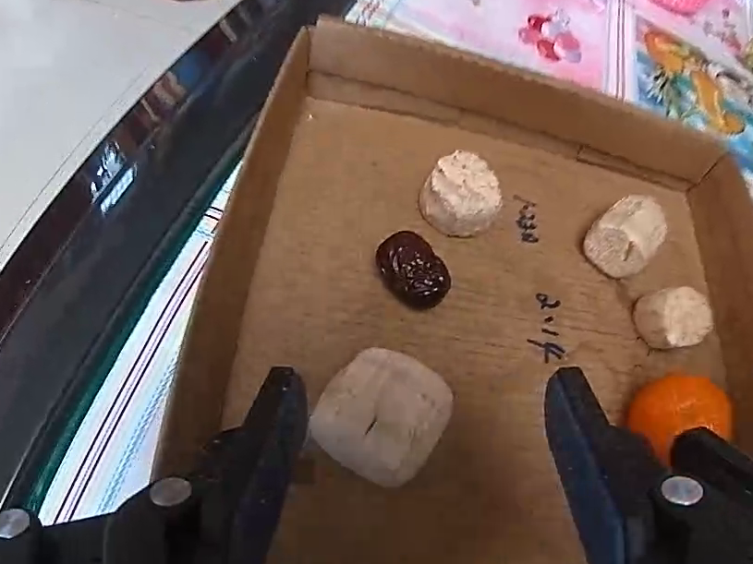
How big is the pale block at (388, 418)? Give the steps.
Real span ≈ 3.3 cm
Endpoints: (328, 382), (435, 446)
Apparent span = √((435 - 328)² + (446 - 382)²) = 125 px
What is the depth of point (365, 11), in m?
0.283
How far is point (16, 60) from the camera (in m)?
1.126
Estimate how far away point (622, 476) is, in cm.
8.1
